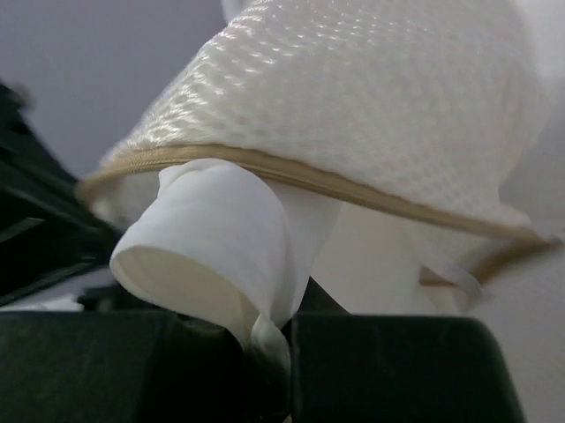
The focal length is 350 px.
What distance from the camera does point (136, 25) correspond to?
1.835ft

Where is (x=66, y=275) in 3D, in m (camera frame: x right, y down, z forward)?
(-0.088, 0.026, 0.136)

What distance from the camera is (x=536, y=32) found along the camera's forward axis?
208 millimetres

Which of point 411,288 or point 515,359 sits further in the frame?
point 411,288

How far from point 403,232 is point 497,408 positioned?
20.5 cm

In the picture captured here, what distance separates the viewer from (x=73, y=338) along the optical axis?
0.032 meters

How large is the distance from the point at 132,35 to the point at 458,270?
598mm

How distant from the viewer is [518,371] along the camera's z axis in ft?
0.589

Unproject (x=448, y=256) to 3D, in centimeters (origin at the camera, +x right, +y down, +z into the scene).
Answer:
(9.9, 2.9, 21.4)

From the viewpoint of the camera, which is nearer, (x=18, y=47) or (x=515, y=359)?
(x=515, y=359)

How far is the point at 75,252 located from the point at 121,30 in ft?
1.822

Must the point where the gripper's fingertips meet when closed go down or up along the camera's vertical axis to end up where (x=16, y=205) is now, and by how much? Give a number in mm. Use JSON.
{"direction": "up", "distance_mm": 20}

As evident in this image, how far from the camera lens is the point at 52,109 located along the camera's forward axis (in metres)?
0.551

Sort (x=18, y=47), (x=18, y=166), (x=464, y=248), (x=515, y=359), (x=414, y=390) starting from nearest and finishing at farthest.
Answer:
(x=414, y=390)
(x=18, y=166)
(x=515, y=359)
(x=464, y=248)
(x=18, y=47)

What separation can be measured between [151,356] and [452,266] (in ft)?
0.703

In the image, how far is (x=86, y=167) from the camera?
1.996 feet

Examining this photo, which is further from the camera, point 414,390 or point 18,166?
point 18,166

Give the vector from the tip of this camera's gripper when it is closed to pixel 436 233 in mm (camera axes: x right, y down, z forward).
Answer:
(99, -3, 71)

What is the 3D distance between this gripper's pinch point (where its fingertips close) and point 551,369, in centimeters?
14.9

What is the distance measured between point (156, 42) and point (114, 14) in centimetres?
7.1

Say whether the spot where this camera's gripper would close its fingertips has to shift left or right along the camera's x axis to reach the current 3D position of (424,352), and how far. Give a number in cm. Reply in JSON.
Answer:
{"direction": "right", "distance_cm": 1.8}

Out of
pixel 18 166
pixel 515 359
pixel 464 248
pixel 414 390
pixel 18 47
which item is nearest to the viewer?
pixel 414 390

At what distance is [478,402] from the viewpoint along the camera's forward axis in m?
0.029

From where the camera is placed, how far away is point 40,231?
12.7 centimetres

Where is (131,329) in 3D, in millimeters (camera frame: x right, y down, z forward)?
(-15, 11, 33)

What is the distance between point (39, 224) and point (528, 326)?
0.231 m

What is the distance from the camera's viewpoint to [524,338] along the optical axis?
180 millimetres
